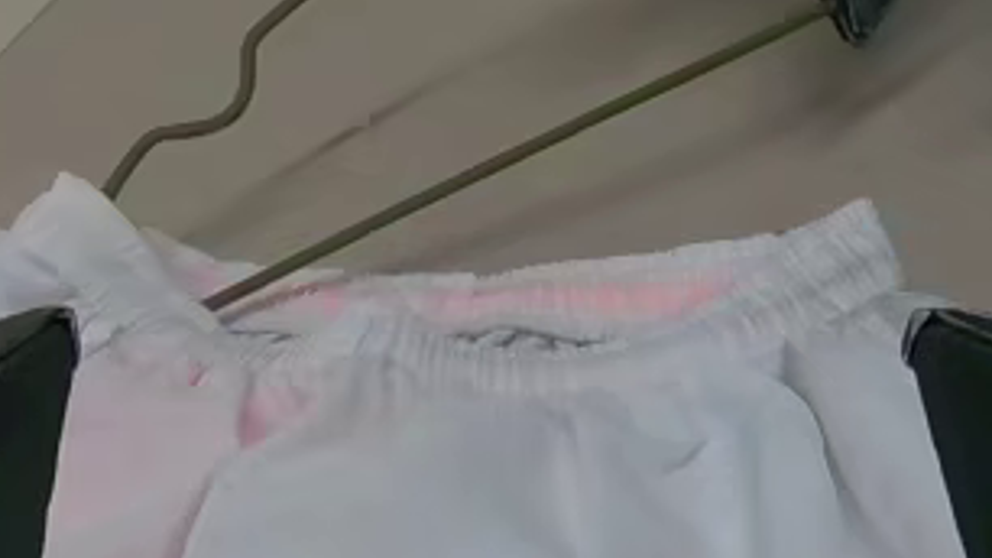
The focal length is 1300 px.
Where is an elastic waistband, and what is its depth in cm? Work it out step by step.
Position in the image: (575, 322)
Opposite edges: (61, 276), (868, 302)
Apparent span = √((868 − 61)² + (302 − 276)²) = 807 px
Actual span ≈ 23.0 cm
Distance = focal length × actual span ÷ apparent span = 1300 × 23.0 ÷ 807 = 37.1 cm
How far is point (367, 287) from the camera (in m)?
0.374
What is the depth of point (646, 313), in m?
0.348
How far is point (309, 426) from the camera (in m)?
0.327
